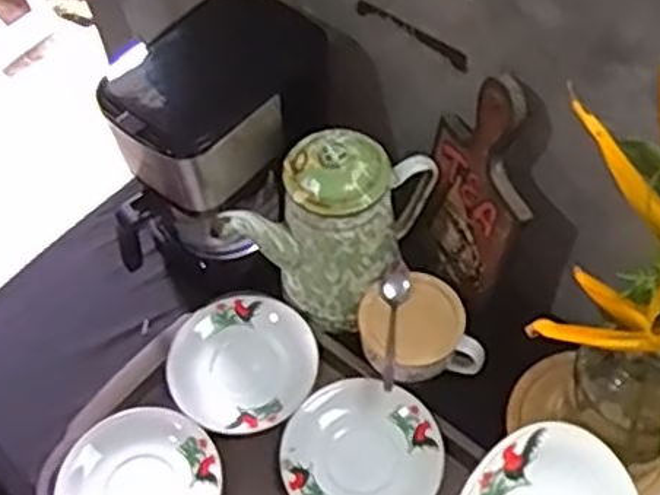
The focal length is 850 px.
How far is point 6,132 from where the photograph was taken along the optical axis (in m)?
1.965

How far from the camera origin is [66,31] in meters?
2.225

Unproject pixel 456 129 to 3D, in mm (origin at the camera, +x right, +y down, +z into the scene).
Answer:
(115, -108, 771)

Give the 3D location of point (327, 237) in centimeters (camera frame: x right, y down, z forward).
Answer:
(-0.2, -0.9, 75.3)

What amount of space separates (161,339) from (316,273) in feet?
0.565

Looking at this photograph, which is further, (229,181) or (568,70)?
(229,181)

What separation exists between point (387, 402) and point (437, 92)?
0.289 m

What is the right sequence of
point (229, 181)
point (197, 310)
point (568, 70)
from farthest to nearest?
1. point (197, 310)
2. point (229, 181)
3. point (568, 70)

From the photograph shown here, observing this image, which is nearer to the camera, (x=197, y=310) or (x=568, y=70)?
(x=568, y=70)

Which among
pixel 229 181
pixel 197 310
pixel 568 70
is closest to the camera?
pixel 568 70

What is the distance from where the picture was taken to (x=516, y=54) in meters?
0.685

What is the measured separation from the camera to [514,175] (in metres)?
0.751

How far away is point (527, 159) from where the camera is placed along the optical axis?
742mm

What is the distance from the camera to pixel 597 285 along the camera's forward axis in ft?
1.818

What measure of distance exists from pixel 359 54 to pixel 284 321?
0.275 metres

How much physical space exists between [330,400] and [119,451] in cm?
19.8

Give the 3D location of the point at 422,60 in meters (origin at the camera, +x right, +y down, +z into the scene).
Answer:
(0.085, -0.171, 0.768)

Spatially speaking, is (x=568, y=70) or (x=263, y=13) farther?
(x=263, y=13)

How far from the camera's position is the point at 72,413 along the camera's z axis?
2.668 ft

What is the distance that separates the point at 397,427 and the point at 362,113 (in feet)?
0.993

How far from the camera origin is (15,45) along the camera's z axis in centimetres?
214.8

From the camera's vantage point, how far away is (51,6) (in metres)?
2.274

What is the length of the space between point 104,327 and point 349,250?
0.285 metres
